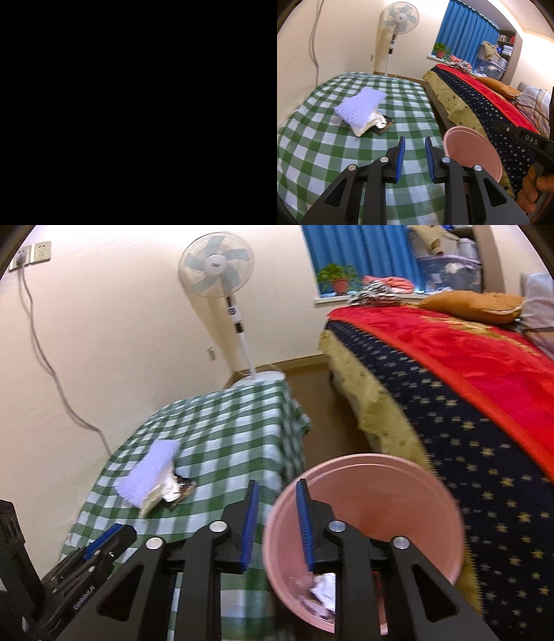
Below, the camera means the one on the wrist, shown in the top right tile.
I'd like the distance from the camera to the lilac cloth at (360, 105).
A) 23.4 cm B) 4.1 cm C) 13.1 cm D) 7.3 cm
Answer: A
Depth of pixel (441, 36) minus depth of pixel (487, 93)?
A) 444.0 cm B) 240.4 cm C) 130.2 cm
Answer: C
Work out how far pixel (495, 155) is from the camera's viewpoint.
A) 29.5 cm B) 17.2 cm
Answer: A
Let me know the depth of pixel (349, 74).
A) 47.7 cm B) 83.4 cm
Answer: A
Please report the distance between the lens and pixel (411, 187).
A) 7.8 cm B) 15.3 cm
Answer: B
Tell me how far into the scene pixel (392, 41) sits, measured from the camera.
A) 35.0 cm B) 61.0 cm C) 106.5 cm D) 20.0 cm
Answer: C
